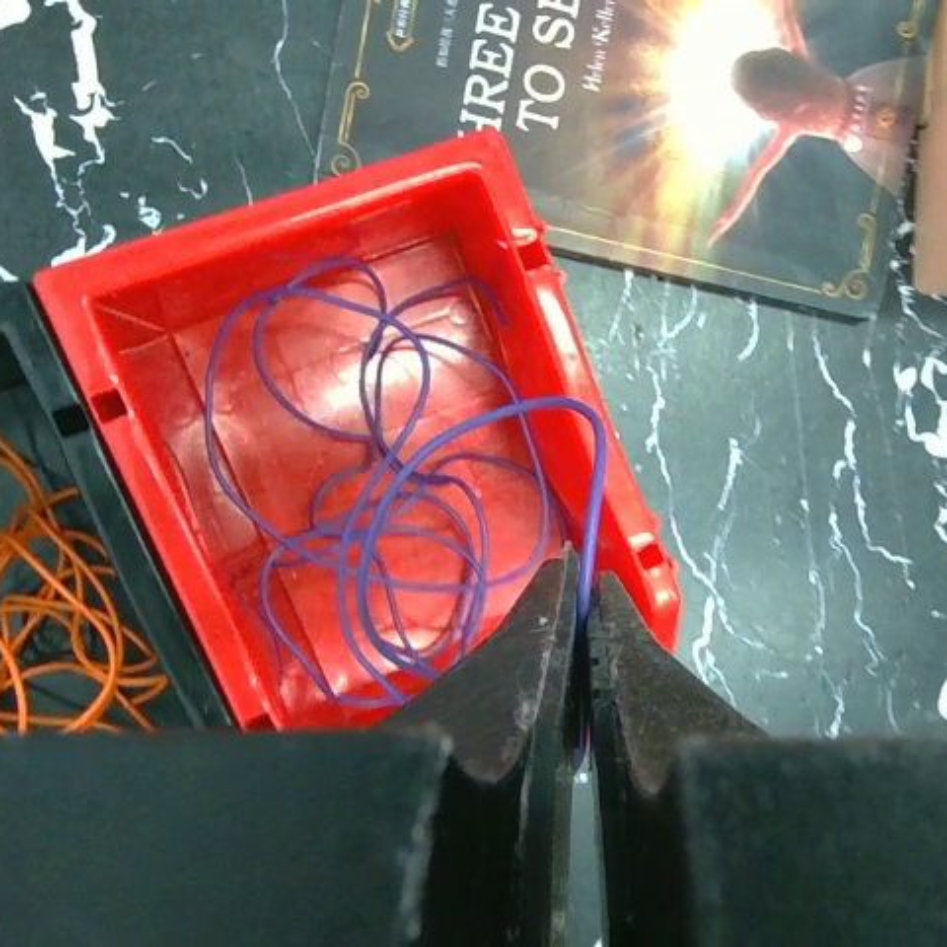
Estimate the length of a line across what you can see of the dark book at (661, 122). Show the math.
True size ≈ 20.8 cm
Endpoints: (334, 71), (905, 161)
Apparent size = √((905 − 334)² + (161 − 71)²) = 578 px
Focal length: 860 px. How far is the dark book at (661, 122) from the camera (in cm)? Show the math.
Distance from the camera = focal length × true size / apparent size = 860 × 20.8 / 578 = 30.9 cm
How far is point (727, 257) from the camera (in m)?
0.312
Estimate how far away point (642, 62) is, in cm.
29.8
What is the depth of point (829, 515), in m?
0.339
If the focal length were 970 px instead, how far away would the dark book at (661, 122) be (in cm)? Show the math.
Distance from the camera = focal length × true size / apparent size = 970 × 20.8 / 578 = 34.9 cm
